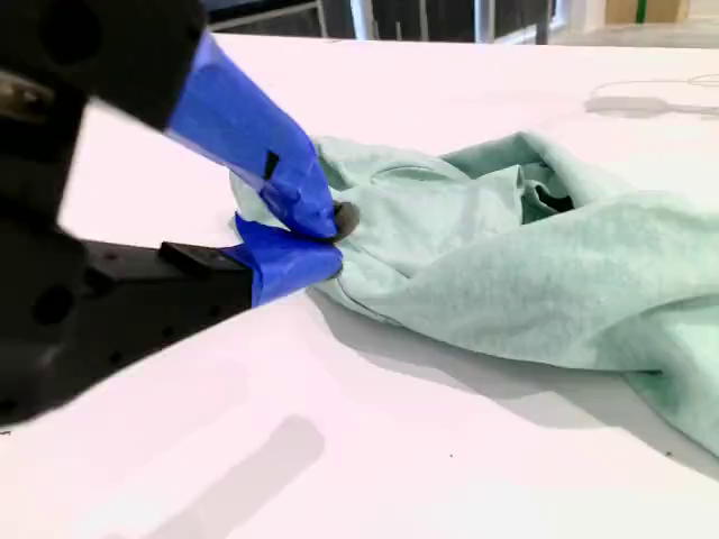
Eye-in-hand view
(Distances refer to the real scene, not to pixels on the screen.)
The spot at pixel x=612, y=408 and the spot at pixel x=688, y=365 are 2 cm apart.
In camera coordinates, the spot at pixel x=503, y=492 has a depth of 11 cm.
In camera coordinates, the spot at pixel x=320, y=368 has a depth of 15 cm.
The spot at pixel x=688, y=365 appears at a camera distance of 12 cm.
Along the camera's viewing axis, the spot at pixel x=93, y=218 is 28 cm out.
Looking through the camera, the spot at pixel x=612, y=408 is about 13 cm away.
